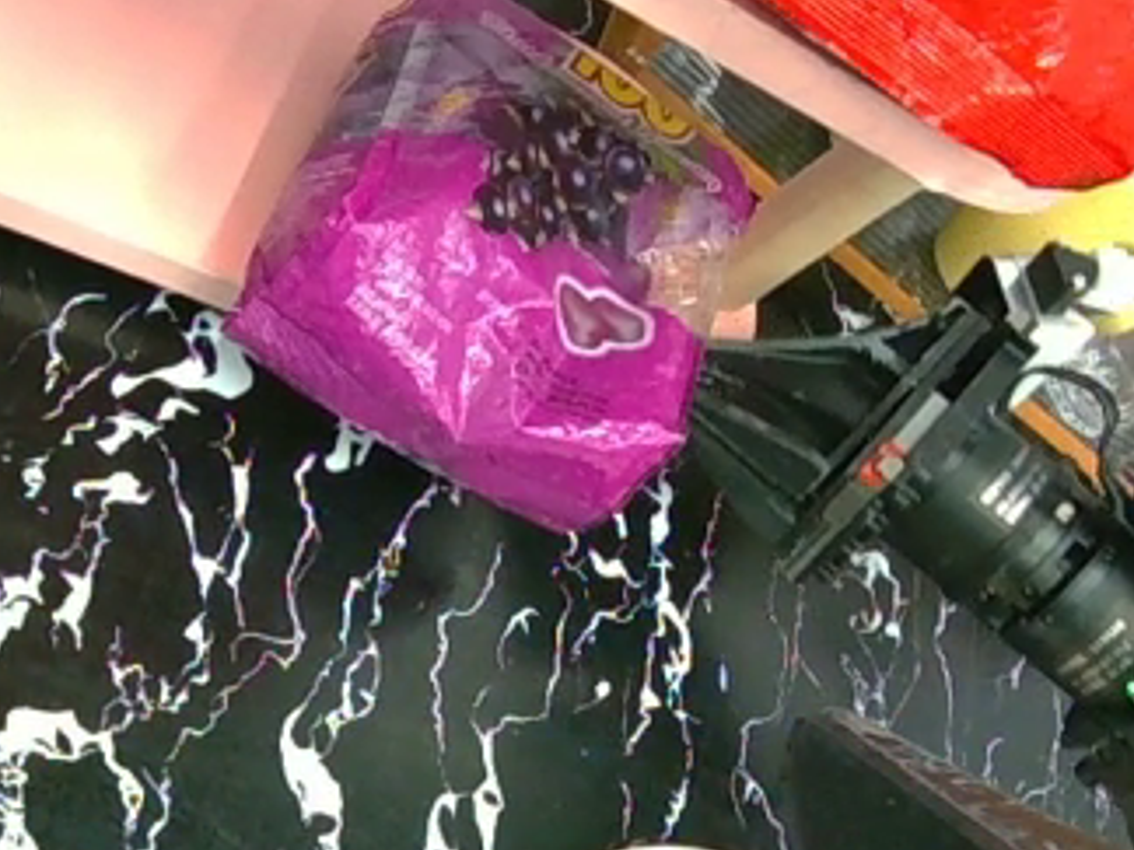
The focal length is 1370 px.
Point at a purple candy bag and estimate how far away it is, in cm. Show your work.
Pixel: (495, 243)
Endpoints: (316, 142), (698, 363)
Span in the image = √((698 − 316)² + (363 − 142)²) = 441 px
Real span ≈ 13.2 cm
Depth = focal length × real span ÷ span in the image = 1370 × 13.2 ÷ 441 = 41.0 cm
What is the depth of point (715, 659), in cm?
51.1
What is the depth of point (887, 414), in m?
0.46
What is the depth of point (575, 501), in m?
0.40
